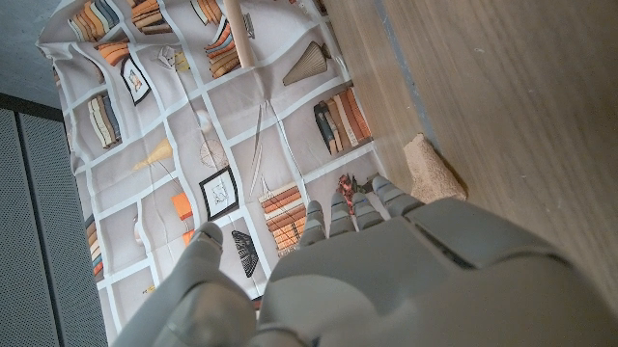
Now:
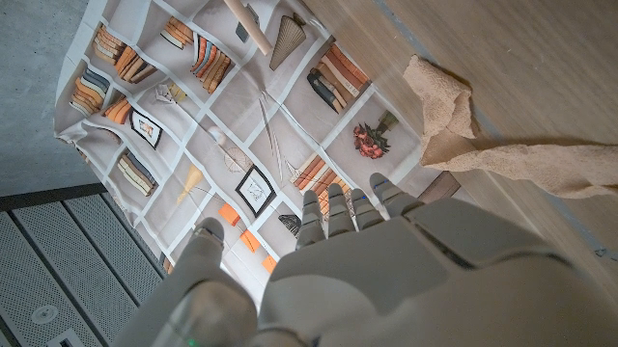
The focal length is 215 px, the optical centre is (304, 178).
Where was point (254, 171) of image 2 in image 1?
[226, 173]
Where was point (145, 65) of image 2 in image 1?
[162, 21]
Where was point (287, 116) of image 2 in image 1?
[281, 134]
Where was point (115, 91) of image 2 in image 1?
[121, 31]
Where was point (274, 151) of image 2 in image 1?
[254, 163]
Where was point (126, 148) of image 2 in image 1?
[106, 91]
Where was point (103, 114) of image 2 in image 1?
[96, 46]
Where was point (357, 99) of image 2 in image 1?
[354, 150]
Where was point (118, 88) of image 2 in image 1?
[125, 30]
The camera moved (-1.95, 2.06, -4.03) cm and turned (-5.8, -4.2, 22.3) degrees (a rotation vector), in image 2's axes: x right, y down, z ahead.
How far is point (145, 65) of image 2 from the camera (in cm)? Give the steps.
Same point in image 1: (162, 21)
Lens distortion: small, but non-square pixels can throw off triangulation
Depth by eye ≈ 68.7 cm
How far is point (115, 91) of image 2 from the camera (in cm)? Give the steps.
Same point in image 1: (121, 31)
Lens distortion: small, but non-square pixels can throw off triangulation
Depth by eye ≈ 73.1 cm
